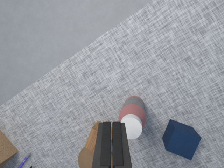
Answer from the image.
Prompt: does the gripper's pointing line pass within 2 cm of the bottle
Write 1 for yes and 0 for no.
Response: 0

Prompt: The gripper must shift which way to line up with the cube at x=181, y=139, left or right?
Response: right

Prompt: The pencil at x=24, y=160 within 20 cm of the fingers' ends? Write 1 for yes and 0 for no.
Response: 0

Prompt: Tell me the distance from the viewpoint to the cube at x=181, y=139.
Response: about 24.3 cm

